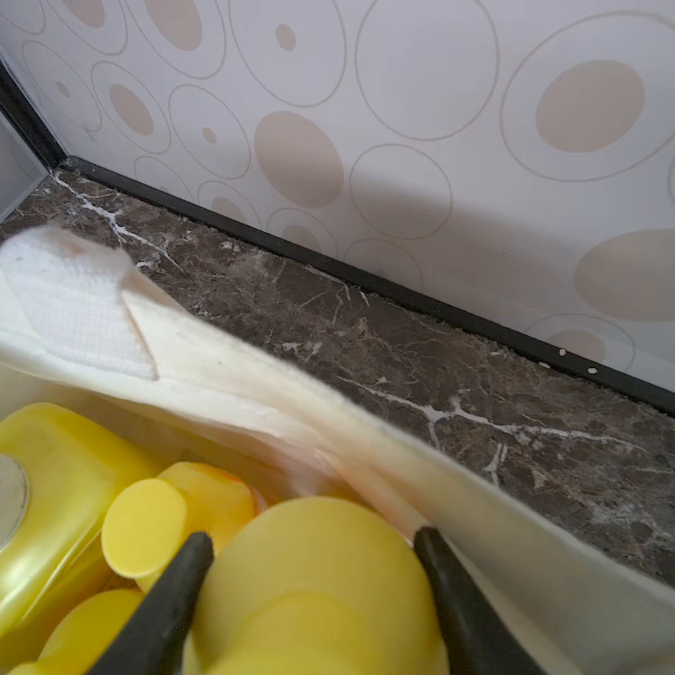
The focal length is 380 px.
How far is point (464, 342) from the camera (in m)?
0.41
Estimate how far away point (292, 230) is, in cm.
48.6
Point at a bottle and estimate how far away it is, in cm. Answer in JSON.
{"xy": [309, 594], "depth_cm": 6.9}
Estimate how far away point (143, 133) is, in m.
0.47
